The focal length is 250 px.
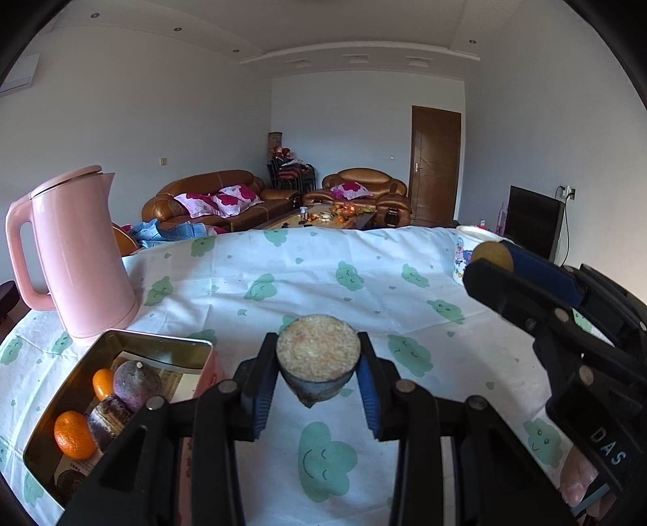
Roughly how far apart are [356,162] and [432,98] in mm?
1886

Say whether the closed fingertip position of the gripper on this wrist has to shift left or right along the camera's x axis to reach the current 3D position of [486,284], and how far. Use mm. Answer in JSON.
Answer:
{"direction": "right", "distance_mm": 71}

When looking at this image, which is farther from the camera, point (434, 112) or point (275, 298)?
point (434, 112)

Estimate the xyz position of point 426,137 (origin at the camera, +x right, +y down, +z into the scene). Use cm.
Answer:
(187.3, -236.7, 341.9)

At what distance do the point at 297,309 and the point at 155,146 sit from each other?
9.458 ft

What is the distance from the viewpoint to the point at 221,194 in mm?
2566

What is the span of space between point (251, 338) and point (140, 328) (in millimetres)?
163

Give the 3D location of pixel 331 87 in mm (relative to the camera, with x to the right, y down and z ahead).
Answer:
(265, -3389, 3471)

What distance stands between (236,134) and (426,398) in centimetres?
413.9

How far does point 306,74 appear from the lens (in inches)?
136.19

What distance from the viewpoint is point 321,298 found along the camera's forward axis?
35.1 centimetres

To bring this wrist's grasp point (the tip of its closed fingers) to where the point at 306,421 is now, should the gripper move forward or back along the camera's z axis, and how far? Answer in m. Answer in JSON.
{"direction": "forward", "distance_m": 0.049}

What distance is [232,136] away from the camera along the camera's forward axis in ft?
10.515

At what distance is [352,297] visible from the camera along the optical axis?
362 mm

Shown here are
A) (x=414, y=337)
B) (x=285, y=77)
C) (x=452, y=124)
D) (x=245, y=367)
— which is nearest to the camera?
(x=245, y=367)

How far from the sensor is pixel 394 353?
0.814 feet

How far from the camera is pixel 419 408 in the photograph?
0.210ft

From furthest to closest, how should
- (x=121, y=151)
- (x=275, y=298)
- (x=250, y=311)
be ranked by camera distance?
(x=121, y=151) → (x=275, y=298) → (x=250, y=311)

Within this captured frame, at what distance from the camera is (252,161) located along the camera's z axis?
3.810 metres

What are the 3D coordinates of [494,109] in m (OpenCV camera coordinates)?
(2.196, -2.056, 1.911)

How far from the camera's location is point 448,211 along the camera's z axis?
12.559 feet

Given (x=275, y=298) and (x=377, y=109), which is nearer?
(x=275, y=298)

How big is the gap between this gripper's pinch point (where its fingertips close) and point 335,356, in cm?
3.4

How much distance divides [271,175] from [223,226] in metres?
2.244

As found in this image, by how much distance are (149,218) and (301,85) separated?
362.8cm

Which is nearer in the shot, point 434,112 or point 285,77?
point 434,112

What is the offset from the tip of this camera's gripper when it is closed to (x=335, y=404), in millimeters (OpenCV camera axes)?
(16, 77, 65)
